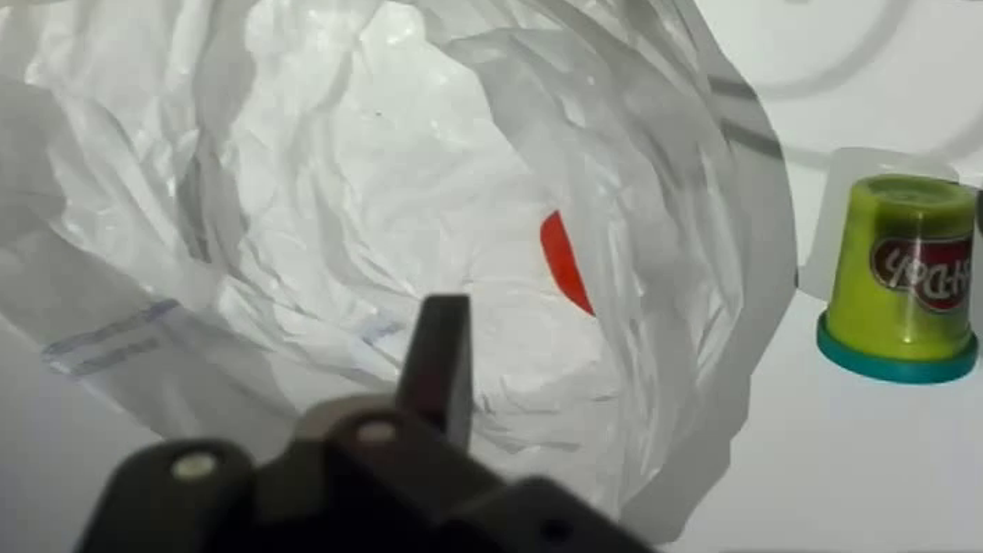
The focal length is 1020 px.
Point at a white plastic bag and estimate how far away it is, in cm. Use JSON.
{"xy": [301, 43], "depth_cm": 41.5}
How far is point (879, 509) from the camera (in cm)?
40.5
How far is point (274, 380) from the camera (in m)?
0.48
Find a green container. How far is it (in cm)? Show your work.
Position in the image: (894, 329)
Endpoints: (836, 278), (971, 278)
Span in the image = 971 - 836 = 135 px
Physical span ≈ 3.8 cm
Depth = focal length * physical span / span in the image = 1020 * 3.8 / 135 = 28.7 cm
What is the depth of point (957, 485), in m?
0.39
